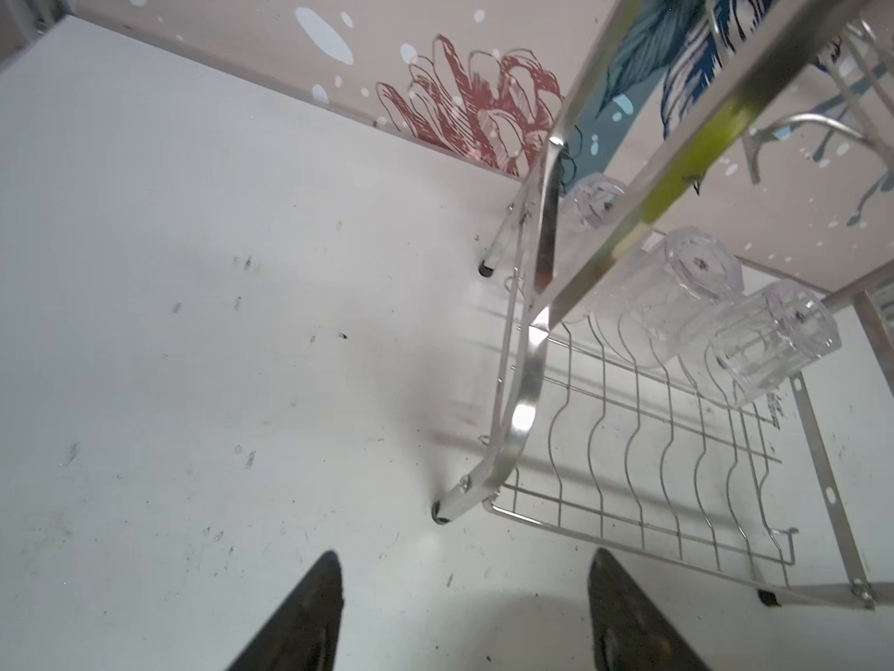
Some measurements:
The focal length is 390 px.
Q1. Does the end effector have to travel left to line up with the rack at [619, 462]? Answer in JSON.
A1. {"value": false}

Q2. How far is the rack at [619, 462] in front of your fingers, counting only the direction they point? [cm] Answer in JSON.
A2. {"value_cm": 21.6}

